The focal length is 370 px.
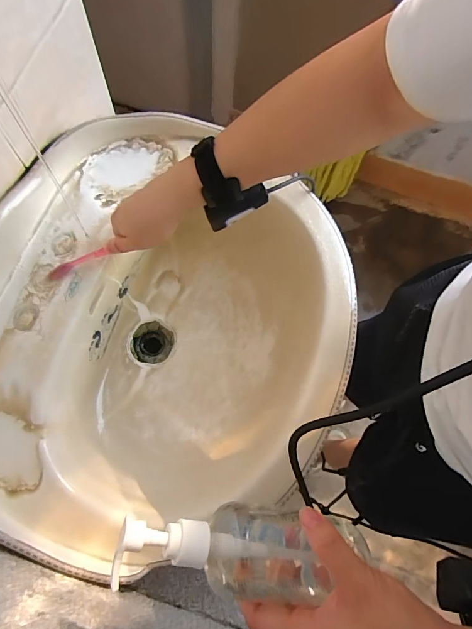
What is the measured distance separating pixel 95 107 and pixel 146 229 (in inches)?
10.91

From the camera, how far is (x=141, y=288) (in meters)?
0.591

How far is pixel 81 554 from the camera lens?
35.4cm

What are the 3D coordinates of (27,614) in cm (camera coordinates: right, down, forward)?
(-16.4, 23.7, 26.6)

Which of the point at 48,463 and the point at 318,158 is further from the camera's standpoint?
the point at 48,463

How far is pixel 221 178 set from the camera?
1.144ft

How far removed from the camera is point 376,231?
1.410 meters

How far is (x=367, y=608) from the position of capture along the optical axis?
7.83 inches

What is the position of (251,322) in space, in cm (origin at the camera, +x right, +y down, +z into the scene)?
(2.1, 1.5, 57.1)

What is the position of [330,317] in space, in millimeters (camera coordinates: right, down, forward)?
(118, 6, 472)

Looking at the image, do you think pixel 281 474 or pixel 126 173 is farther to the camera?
pixel 126 173

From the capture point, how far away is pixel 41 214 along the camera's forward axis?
465 mm

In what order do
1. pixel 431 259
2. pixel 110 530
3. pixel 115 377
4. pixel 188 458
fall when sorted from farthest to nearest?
pixel 431 259, pixel 115 377, pixel 188 458, pixel 110 530

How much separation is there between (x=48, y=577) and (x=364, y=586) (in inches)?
11.94

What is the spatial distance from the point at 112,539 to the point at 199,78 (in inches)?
53.12

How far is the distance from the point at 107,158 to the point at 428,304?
1.444ft

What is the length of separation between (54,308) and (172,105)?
1120 millimetres

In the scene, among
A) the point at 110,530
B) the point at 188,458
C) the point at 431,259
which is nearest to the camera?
the point at 110,530

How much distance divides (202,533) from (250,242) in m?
0.421

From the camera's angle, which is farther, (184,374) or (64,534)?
(184,374)

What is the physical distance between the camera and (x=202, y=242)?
58.9cm

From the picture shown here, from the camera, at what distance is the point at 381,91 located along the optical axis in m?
0.291

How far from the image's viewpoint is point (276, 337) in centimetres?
54.3
